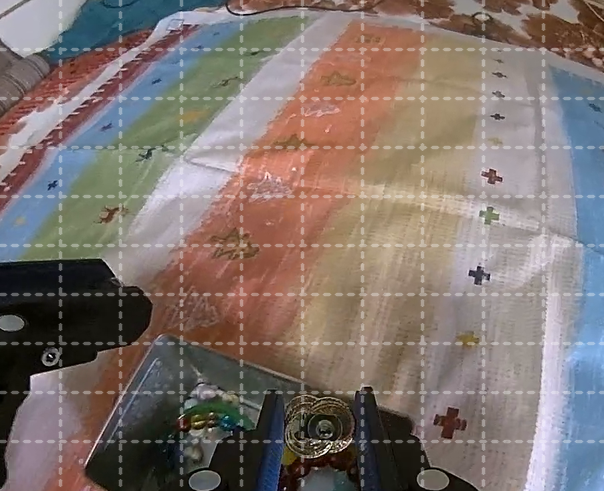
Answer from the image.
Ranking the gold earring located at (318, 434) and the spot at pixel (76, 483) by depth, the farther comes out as the spot at pixel (76, 483).
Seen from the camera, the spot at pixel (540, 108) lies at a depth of 42.4 cm.
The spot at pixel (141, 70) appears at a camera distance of 60.0 cm.
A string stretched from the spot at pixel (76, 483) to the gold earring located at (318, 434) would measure 20.5 cm.
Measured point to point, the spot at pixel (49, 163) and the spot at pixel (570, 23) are 89.3 cm apart.
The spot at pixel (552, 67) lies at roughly 50.9 cm from the camera.
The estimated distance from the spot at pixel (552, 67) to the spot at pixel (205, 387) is 63.8 cm.
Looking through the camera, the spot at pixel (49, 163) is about 46.0 cm away.
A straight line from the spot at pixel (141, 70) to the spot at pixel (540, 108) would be 58.6 cm long.
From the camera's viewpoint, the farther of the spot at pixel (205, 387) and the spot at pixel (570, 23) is the spot at pixel (570, 23).
